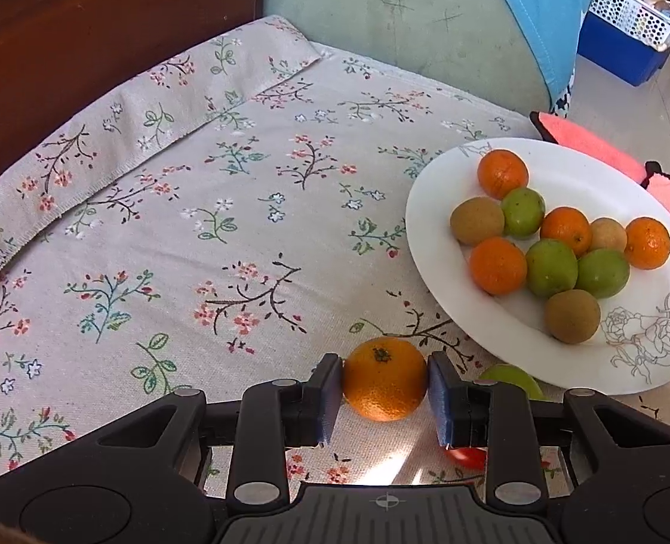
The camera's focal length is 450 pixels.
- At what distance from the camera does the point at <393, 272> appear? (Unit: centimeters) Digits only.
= 23.5
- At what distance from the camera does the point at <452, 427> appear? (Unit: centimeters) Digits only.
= 10.1
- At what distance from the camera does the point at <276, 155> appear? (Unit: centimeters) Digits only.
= 29.6
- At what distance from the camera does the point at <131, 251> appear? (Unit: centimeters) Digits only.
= 23.1
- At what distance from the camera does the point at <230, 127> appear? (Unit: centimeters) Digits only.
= 31.8
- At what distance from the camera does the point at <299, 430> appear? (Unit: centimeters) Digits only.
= 10.6
